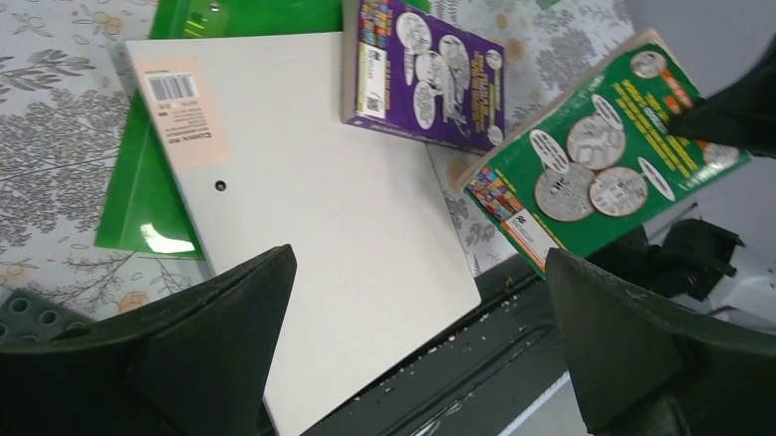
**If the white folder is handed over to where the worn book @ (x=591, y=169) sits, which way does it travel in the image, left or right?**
Right

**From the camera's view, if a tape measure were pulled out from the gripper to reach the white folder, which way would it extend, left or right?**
Left

